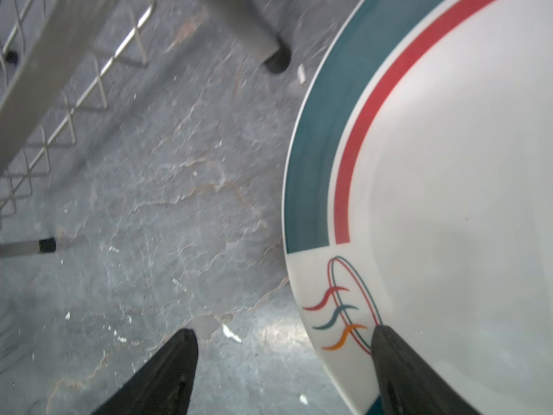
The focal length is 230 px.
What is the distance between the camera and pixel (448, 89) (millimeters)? 88 mm
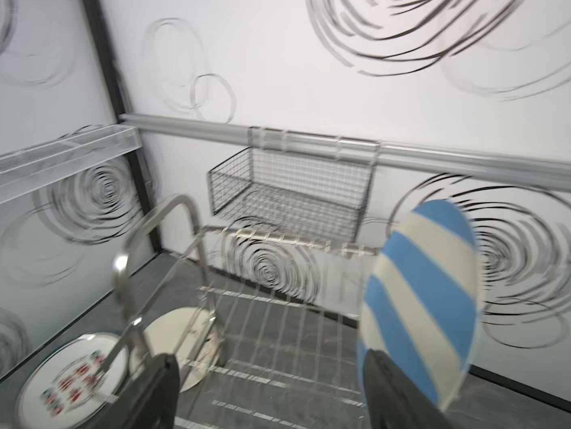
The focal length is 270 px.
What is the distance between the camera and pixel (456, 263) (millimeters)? 205 mm
